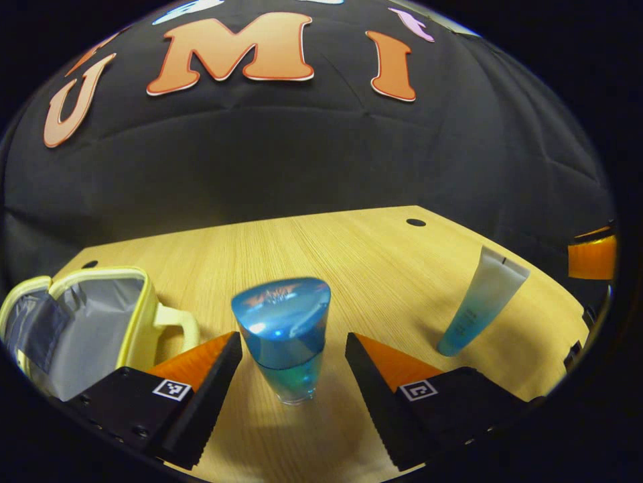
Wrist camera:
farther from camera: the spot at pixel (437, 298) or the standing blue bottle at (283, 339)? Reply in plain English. Checking the spot at pixel (437, 298) against the standing blue bottle at (283, 339), the farther from the camera turns out to be the spot at pixel (437, 298).
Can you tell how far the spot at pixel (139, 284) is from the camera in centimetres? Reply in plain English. From where the picture was taken, the spot at pixel (139, 284) is about 19.2 cm away.
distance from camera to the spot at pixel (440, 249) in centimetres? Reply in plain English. The distance between the camera and the spot at pixel (440, 249) comes out to 39.2 cm.
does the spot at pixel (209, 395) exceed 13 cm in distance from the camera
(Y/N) N
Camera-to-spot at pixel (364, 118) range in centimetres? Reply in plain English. In this image, the depth of the spot at pixel (364, 118) is roughly 45.8 cm.
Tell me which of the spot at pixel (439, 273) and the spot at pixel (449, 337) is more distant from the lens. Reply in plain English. Between the spot at pixel (449, 337) and the spot at pixel (439, 273), the one that lies farther from the camera is the spot at pixel (439, 273).
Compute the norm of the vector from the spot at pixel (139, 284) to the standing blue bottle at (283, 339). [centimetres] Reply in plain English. In the real scene, the spot at pixel (139, 284) and the standing blue bottle at (283, 339) are separated by 23.9 cm, point to point.
